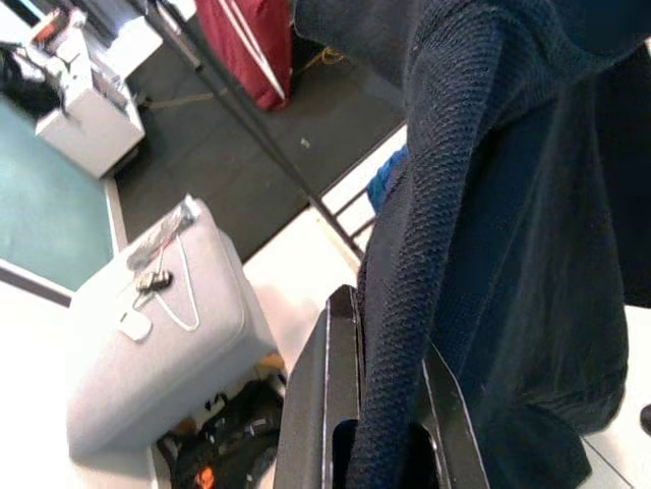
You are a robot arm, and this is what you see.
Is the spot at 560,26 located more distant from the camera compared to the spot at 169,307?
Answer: No.
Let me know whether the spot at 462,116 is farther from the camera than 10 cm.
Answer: No.
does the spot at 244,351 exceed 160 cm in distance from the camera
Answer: No.
